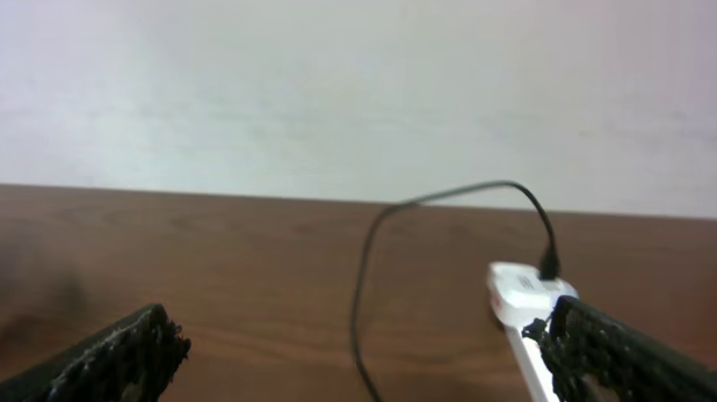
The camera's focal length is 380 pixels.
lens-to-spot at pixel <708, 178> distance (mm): 571
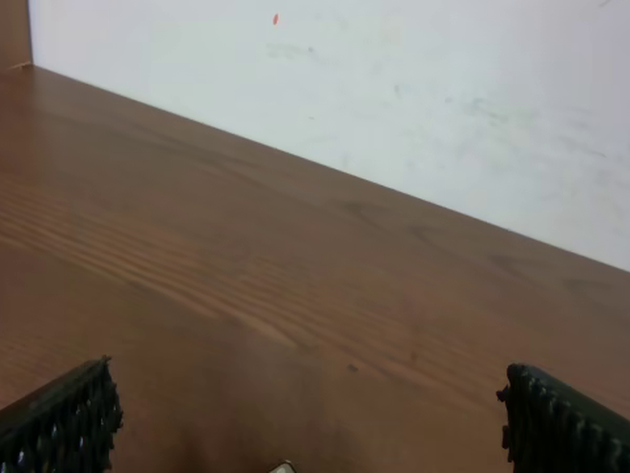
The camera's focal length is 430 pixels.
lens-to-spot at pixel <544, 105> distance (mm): 525
